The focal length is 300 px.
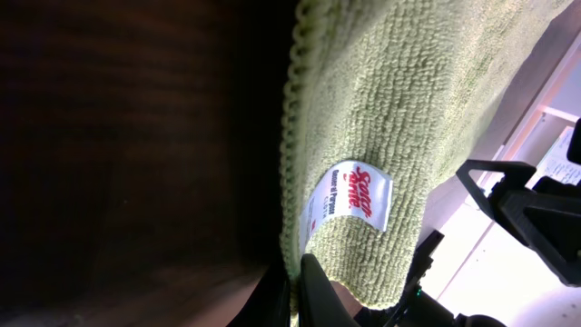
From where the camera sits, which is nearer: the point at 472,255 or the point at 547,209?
the point at 547,209

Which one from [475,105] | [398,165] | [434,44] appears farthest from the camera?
[475,105]

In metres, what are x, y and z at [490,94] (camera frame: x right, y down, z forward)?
(0.148, -0.052, 0.218)

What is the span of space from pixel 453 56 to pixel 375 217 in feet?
0.21

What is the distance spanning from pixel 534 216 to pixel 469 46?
0.17m

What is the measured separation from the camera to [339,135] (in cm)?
9.3

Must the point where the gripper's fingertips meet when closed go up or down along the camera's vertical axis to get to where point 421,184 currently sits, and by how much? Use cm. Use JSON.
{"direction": "up", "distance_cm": 2.6}

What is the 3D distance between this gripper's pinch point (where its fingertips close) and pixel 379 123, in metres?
0.06

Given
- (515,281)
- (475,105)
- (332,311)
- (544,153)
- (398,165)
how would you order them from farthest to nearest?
(544,153), (515,281), (475,105), (398,165), (332,311)

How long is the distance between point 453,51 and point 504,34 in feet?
0.29

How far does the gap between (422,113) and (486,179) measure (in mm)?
243

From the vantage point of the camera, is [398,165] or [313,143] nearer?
[313,143]

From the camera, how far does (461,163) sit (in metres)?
0.28

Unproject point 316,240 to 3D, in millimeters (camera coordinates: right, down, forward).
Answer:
(9, 29, 113)

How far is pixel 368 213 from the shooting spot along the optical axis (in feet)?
0.39

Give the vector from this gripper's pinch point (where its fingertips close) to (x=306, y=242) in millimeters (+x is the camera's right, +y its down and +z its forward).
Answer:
(6, -7, 5)

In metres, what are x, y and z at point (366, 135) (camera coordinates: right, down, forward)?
(0.026, -0.010, 0.103)

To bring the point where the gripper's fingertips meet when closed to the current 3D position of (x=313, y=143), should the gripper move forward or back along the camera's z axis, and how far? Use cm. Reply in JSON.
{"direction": "back", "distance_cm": 1.7}

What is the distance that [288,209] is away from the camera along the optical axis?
7.8 cm

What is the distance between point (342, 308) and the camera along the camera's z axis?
0.201 ft

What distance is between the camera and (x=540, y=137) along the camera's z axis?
2960 mm

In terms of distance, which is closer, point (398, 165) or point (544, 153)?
point (398, 165)

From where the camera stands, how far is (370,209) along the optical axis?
0.12 metres

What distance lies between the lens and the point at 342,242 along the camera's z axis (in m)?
0.12

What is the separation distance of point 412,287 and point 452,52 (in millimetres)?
399

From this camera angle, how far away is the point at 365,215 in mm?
119
